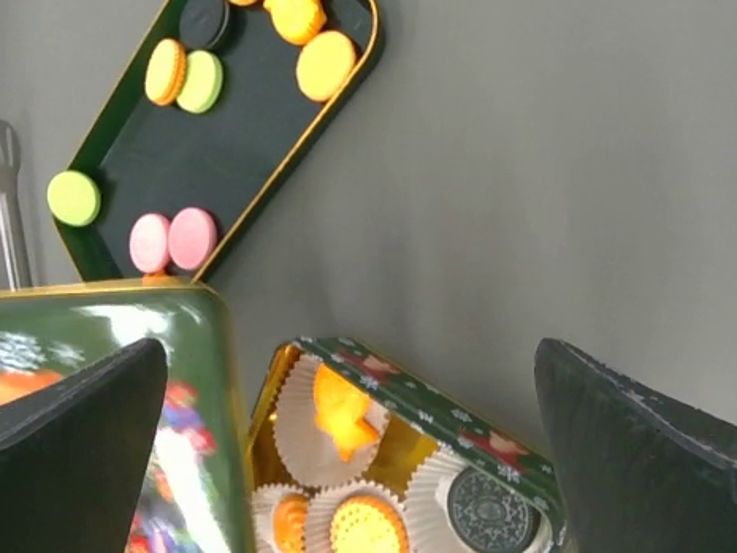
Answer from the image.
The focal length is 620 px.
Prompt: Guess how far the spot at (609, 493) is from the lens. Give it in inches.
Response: 4.2 inches from the camera.

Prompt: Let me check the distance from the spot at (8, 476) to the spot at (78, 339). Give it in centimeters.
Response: 17.4 centimeters

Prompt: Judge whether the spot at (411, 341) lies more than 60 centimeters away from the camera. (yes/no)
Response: no

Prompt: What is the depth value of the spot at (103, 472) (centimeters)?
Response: Estimated at 11.3 centimeters.

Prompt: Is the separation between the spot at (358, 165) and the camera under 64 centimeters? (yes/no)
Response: yes

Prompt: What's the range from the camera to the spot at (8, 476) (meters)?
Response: Around 0.083 meters.

